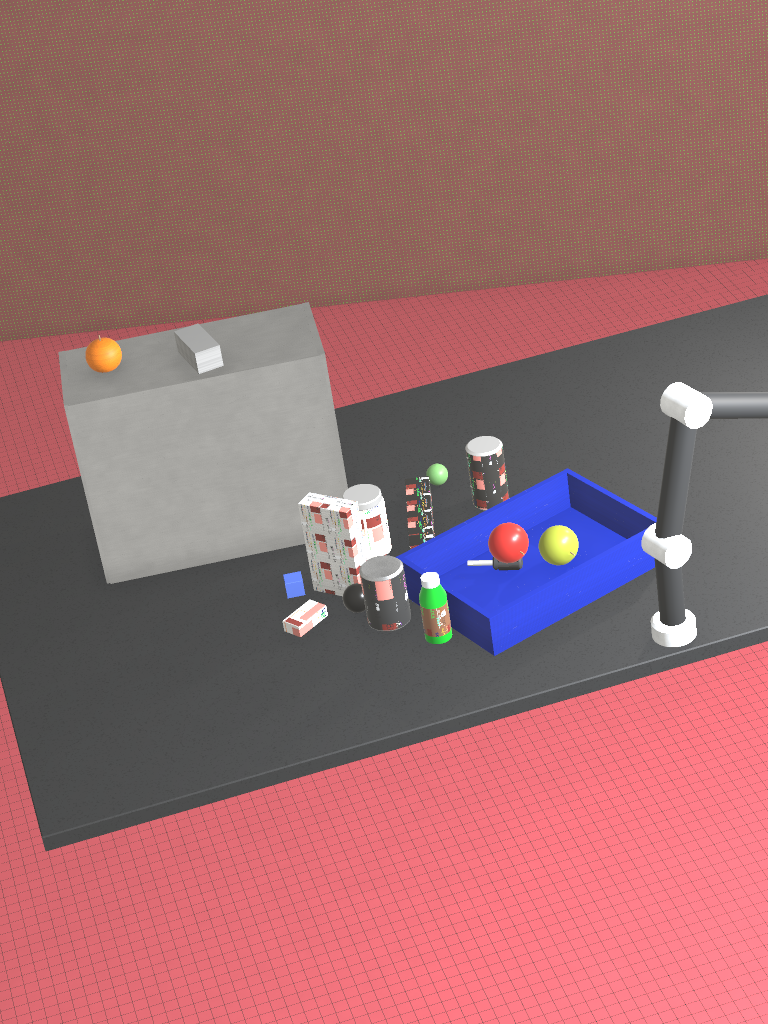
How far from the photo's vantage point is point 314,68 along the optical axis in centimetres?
635.6

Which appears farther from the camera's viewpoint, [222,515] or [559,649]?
[222,515]

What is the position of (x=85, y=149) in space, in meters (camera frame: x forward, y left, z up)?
(6.505, 0.835, 1.014)

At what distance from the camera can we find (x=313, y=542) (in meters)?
3.965

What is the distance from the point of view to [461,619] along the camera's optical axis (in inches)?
151.12

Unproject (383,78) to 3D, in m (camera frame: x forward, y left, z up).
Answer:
(6.366, 0.001, 1.187)

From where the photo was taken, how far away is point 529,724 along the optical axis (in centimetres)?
497.0

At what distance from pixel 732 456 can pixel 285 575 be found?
84.9 cm

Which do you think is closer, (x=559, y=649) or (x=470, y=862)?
(x=559, y=649)

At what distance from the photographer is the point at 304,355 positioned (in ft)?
13.049

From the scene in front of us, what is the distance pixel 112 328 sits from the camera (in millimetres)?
6809

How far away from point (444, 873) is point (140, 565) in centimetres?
96.0

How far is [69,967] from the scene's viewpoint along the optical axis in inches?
178.14

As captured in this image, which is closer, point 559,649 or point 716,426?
point 559,649

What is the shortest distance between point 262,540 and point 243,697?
1.407ft

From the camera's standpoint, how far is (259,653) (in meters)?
3.892

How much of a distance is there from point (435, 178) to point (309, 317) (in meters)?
2.515
